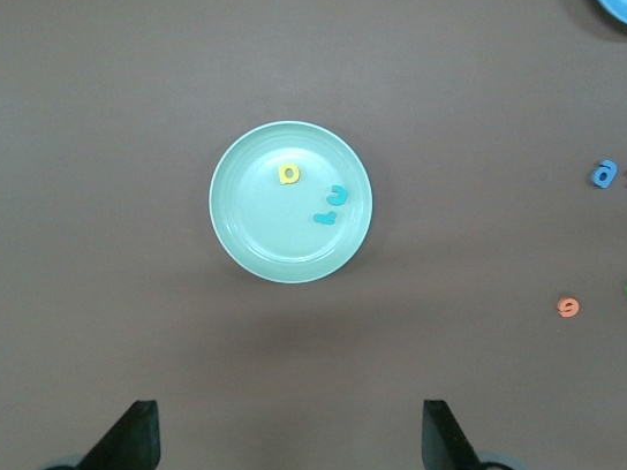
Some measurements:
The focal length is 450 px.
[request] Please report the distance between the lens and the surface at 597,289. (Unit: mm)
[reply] ~589 millimeters
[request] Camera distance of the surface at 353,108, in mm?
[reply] ~549 millimeters
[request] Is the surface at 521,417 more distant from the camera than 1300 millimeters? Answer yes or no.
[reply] no
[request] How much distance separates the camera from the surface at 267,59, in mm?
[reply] ~539 millimeters
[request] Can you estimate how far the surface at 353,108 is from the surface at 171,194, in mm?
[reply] ~251 millimeters
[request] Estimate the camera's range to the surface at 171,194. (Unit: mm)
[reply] ~566 millimeters
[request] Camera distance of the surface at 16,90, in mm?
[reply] ~544 millimeters
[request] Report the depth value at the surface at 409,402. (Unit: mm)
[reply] ~616 millimeters
